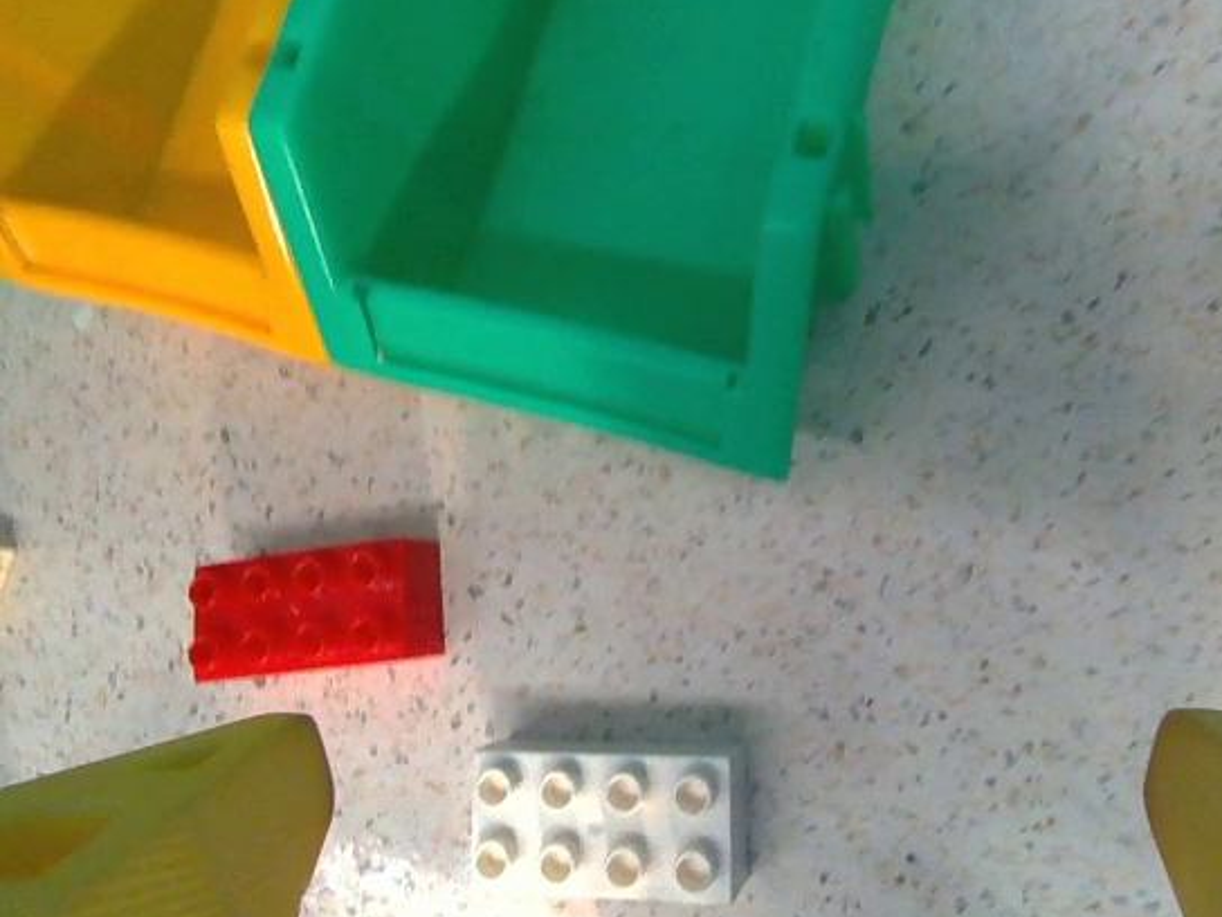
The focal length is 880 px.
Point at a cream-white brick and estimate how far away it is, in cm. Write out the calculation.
Pixel: (609, 823)
Edge pixels: (472, 819), (742, 819)
Size in the image = 742 - 472 = 270 px
True size ~ 6.4 cm
Distance = focal length * true size / size in the image = 880 * 6.4 / 270 = 20.9 cm
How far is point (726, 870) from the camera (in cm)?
19.4
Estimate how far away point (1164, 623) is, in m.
0.200
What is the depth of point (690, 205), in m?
0.240
